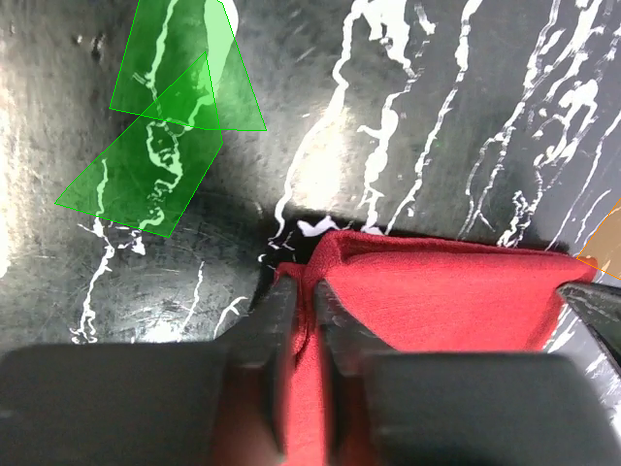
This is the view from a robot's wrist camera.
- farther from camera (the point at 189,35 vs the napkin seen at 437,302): The napkin seen at 437,302
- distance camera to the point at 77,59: 9 centimeters
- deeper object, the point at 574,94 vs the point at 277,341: The point at 574,94
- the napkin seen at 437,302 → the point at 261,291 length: 10 centimeters
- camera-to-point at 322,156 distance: 14 centimeters
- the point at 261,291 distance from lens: 16 centimeters
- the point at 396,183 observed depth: 16 centimeters
